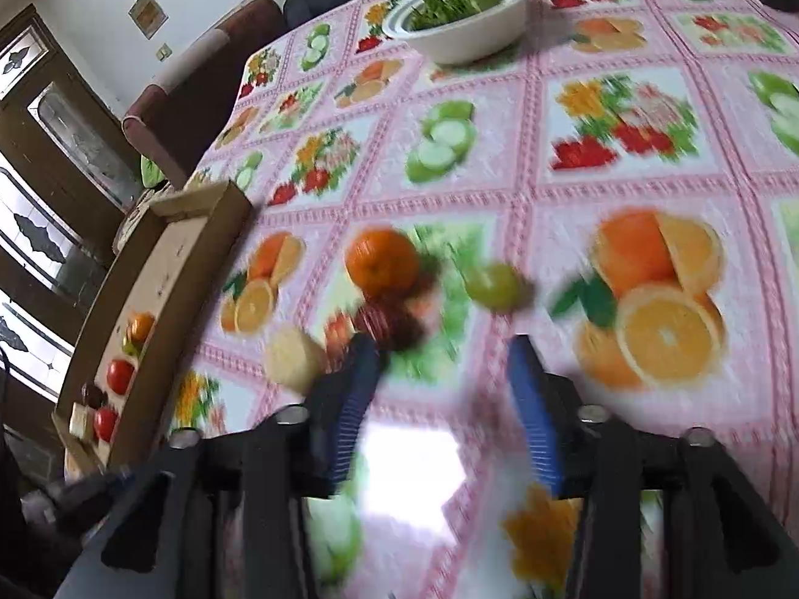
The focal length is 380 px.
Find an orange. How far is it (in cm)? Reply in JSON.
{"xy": [382, 257], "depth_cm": 17.7}
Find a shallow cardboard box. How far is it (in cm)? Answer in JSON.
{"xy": [178, 246], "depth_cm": 34.2}
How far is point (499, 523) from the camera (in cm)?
11.0
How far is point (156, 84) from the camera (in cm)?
103.7
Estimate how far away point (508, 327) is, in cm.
16.1
